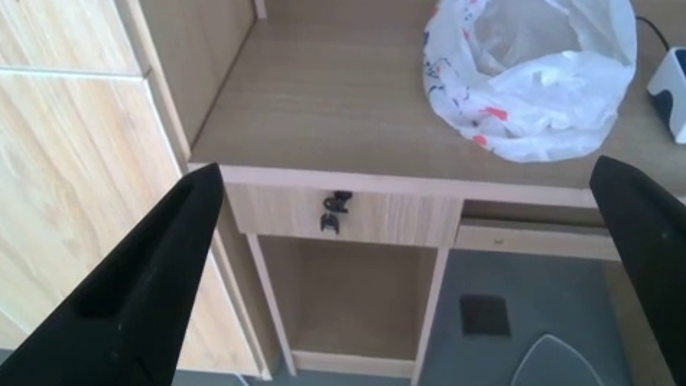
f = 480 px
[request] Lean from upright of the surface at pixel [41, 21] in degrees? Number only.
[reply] 3
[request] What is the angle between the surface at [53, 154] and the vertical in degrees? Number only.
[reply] 3
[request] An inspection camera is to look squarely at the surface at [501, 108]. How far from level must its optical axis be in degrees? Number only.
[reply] 2
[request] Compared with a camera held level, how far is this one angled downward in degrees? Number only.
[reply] 50
